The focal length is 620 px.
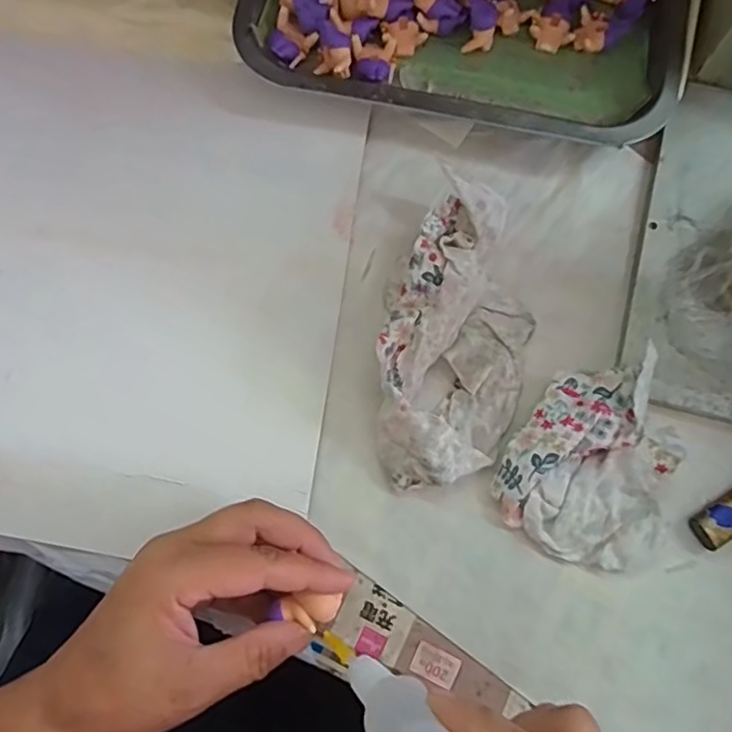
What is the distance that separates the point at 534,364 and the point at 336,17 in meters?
0.23

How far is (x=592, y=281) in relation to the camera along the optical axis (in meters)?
0.37

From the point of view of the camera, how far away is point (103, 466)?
13.29 inches

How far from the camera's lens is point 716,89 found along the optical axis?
0.39m

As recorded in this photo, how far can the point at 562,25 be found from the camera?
37.8cm

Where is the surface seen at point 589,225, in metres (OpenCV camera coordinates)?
(0.135, -0.085, 0.378)

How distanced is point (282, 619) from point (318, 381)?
0.416ft

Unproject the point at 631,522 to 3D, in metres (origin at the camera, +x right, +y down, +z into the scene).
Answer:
(0.138, 0.081, 0.325)

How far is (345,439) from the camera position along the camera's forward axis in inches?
13.66

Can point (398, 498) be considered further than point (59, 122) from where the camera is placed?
No

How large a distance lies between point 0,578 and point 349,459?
21.61 inches

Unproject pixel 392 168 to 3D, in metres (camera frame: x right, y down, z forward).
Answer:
(0.016, -0.121, 0.382)

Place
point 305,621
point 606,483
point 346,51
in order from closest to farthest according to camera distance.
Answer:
1. point 305,621
2. point 606,483
3. point 346,51

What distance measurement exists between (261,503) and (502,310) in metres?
0.17

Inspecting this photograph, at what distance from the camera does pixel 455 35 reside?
1.258 feet

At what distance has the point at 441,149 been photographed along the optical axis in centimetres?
38.5

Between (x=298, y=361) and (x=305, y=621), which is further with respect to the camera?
(x=298, y=361)

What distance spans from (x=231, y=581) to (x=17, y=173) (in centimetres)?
28.5

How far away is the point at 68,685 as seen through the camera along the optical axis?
0.26 meters

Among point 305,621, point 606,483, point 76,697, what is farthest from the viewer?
point 606,483

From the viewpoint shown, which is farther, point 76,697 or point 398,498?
point 398,498

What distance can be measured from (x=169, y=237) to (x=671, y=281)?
29.4 cm

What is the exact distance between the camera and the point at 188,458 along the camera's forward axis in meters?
0.34
